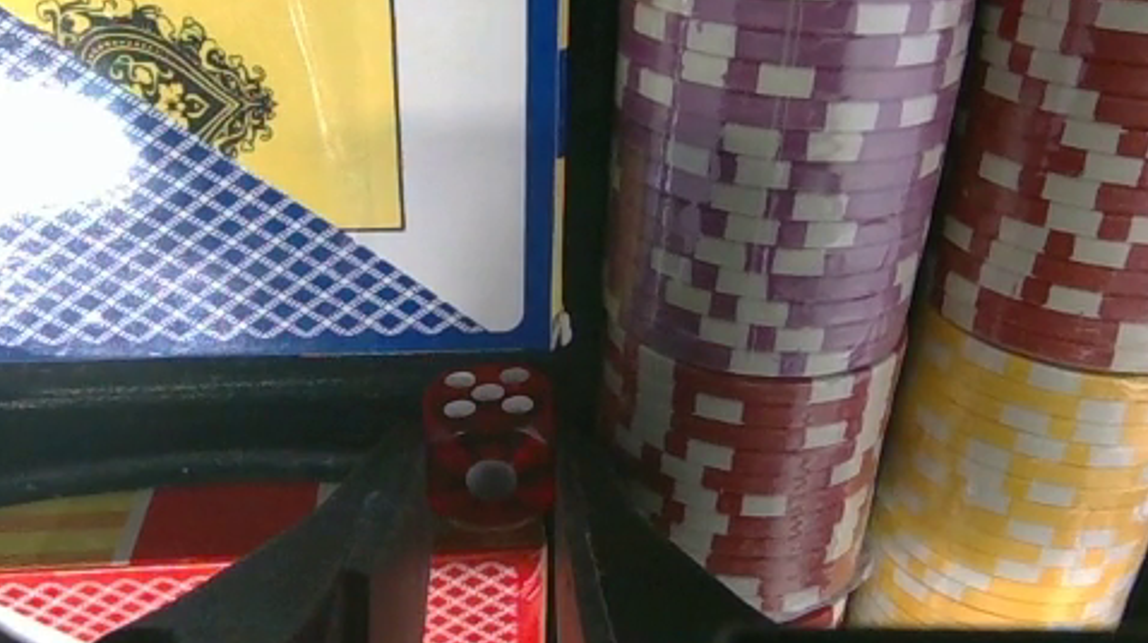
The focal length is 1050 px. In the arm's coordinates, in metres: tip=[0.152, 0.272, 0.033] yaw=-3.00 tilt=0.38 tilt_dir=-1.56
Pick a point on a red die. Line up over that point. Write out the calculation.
Red die: at (488, 406)
Spot straight below the gripper: (492, 449)
Offset right in the picture ≈ -0.001 m
Offset up in the picture ≈ 0.009 m
Picture right, in the arm's axes = (cos(yaw), sin(yaw)) = (cos(-3.00), sin(-3.00)) = (-0.990, -0.141)
Picture up, in the arm's axes = (-sin(yaw), cos(yaw)) = (0.141, -0.990)
Move = offset right × picture right + offset up × picture up = -0.001 × (-0.990, -0.141) + 0.009 × (0.141, -0.990) = (0.002, -0.009) m
Goal = tip + move = (0.152, 0.272) + (0.002, -0.009) = (0.154, 0.263) m
Length of the move = √(0.002² + (-0.009)²) = 0.009 m
Lined up to begin with (within 0.02 m)? 0.009 < 0.02, so yes
